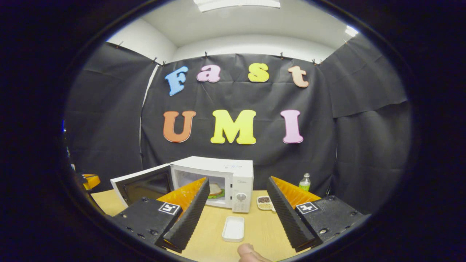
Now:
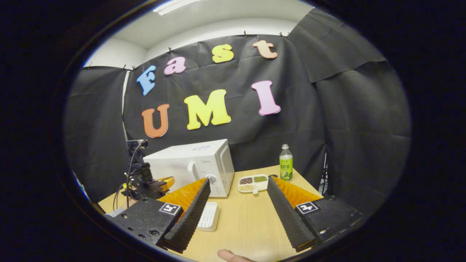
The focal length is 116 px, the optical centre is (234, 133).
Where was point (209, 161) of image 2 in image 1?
[245, 181]
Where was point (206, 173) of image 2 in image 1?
[239, 191]
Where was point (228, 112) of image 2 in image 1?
[254, 134]
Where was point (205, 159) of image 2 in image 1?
[241, 180]
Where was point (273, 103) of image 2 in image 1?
[298, 133]
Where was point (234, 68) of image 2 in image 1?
[267, 91]
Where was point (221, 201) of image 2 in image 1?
[244, 216]
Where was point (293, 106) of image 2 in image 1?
[313, 138]
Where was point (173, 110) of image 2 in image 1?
[199, 119]
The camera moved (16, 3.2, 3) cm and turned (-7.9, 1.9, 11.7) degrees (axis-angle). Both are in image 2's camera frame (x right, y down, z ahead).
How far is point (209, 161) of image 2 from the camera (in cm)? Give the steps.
In image 1: (245, 181)
Lens distortion: too large to triangulate
Estimated depth ≈ 41.9 cm
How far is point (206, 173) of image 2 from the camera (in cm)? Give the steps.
In image 1: (239, 191)
Lens distortion: too large to triangulate
Estimated depth ≈ 42.7 cm
